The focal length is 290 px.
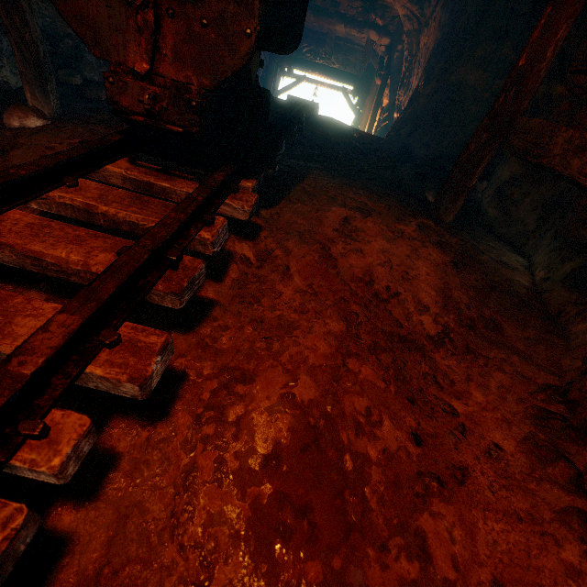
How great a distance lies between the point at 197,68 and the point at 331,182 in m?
1.85

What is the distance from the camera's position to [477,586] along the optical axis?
2.60 feet

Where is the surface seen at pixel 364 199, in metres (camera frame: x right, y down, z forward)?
(0.64, -0.85, 2.64)

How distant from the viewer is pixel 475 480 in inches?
39.8

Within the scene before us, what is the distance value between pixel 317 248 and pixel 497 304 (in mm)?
1318

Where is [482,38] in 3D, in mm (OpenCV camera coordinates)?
(2755, -3702, 4270)

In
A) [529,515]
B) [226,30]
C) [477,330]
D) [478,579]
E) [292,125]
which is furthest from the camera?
[292,125]

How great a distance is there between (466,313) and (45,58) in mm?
4263

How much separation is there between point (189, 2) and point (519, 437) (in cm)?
230

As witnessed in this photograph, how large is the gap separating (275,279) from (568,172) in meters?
1.83

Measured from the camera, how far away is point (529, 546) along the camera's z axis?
2.78ft

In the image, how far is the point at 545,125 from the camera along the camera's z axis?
2002mm

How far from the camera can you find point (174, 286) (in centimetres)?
111

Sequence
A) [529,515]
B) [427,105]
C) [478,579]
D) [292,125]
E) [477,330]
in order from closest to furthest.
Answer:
[478,579], [529,515], [477,330], [292,125], [427,105]

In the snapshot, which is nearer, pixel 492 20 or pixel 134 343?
pixel 134 343

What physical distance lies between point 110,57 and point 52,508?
1877mm

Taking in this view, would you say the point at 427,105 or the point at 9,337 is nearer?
the point at 9,337

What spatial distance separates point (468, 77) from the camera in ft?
14.7

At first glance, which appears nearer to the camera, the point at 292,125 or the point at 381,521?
the point at 381,521

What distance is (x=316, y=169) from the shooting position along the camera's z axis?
140 inches

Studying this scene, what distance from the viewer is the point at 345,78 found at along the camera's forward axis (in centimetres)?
1338

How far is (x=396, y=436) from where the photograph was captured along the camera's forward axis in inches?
43.4

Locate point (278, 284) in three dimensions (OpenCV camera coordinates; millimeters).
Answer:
(-92, -53, 1777)
